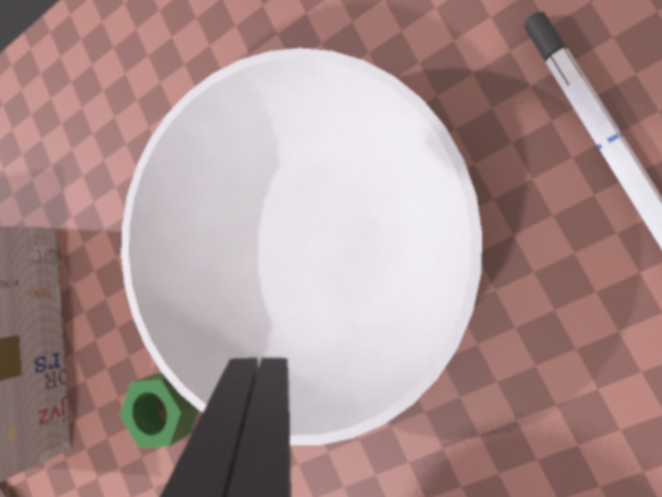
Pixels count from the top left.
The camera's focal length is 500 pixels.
Is the pencil near [639, 187] in front of the bowl near [305, 239], as seen from the camera? (yes/no)
Yes
Which is further off, the nut near [149, 416] or the surface at [528, 477]?
Of the nut near [149, 416] and the surface at [528, 477], the one farther from the camera is the nut near [149, 416].
From the camera's point of view, which is nearer: the surface at [389, 20] or the surface at [48, 5]?
Of the surface at [389, 20] and the surface at [48, 5], the lower depth value goes to the surface at [389, 20].
Which of the surface at [217, 124] and the surface at [621, 328] is at the greater distance from the camera?
From the camera's viewpoint, the farther of the surface at [217, 124] and the surface at [621, 328] is the surface at [217, 124].
If you measured straight from the nut near [149, 416] to the bowl near [305, 239] with a ruler, what would you get in millimeters? No need to be exact.
The direct distance between the nut near [149, 416] and the bowl near [305, 239] works out to 100 mm.
Can you tell how far the surface at [396, 317] is from the camera in millimeters? No need to be exact.
The surface at [396, 317] appears at a camera distance of 170 mm.
I'd like to know the distance between the pencil near [639, 187] and the surface at [528, 477]. Measure in millimeters. No need to be exact.
Straight-line distance, the pencil near [639, 187] to the surface at [528, 477]: 98 mm.
I need to know if the surface at [428, 326] is closer than 80 mm to the camera. (yes/no)
No
